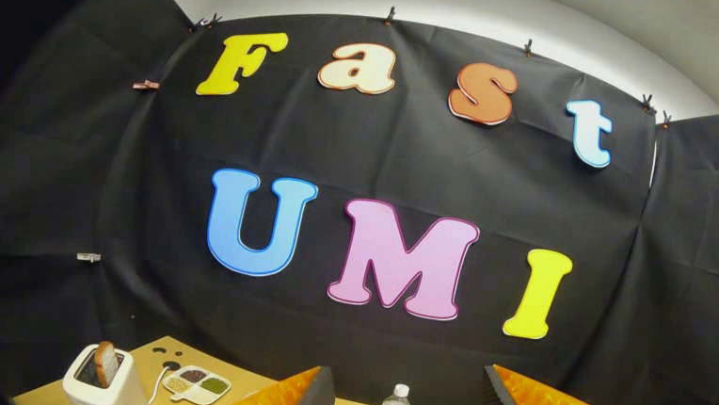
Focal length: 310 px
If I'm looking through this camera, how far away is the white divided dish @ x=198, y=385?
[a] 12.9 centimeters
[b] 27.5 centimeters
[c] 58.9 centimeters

c

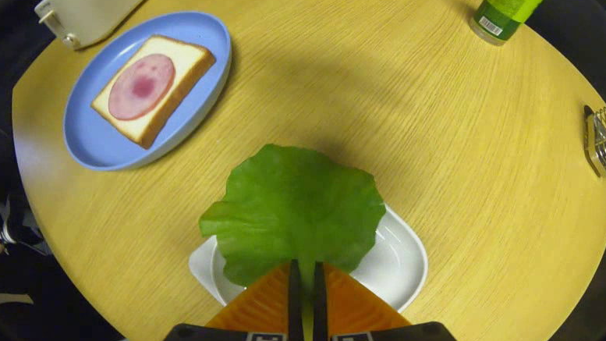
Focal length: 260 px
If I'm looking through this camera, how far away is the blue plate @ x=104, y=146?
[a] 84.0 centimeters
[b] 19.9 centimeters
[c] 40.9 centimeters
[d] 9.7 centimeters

b

